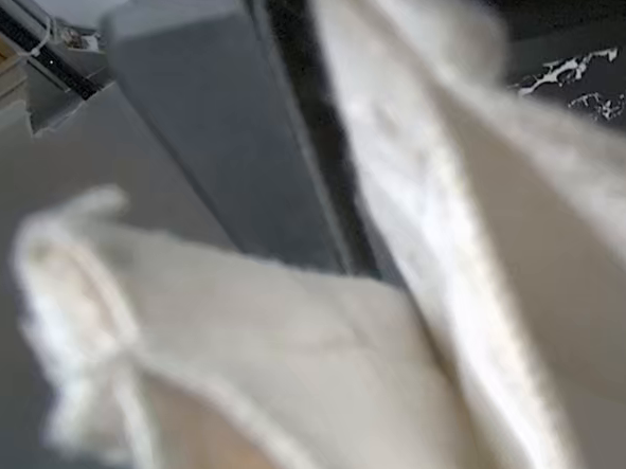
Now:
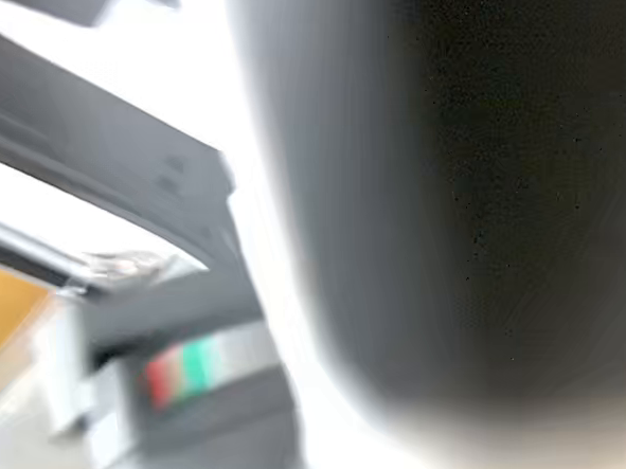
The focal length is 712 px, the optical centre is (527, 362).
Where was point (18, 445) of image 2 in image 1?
out of view
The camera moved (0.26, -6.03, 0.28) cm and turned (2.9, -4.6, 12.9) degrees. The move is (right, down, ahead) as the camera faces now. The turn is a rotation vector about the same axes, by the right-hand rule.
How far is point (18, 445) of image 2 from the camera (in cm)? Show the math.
Match in image 1: out of view, so can't triangulate
Depth by eye ~ 72.0 cm
